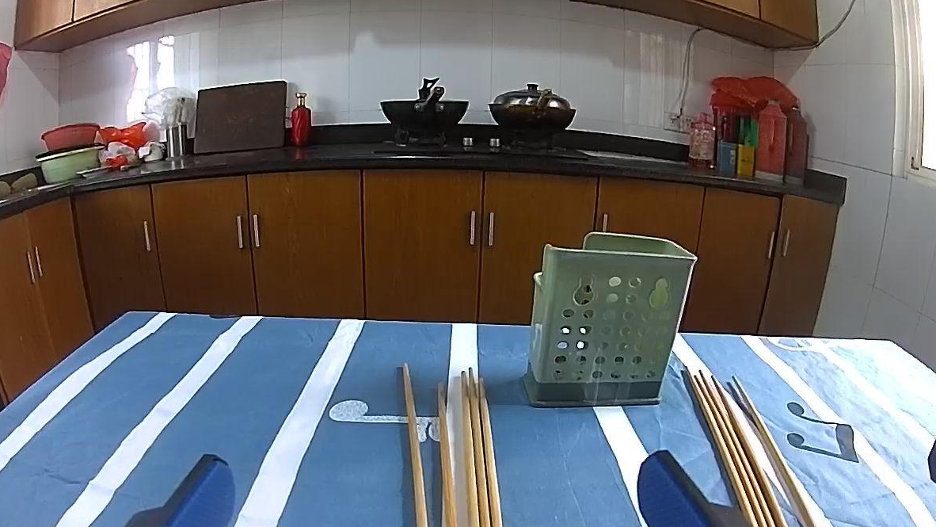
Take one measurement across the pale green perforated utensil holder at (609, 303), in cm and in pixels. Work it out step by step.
Physical span: about 15.6 cm
Opposite edges: (601, 404), (618, 234)
Span in the image = sqrt((618 - 601)^2 + (404 - 234)^2) = 171 px
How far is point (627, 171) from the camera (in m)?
1.48
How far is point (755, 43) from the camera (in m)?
1.75
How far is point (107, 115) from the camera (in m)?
1.84
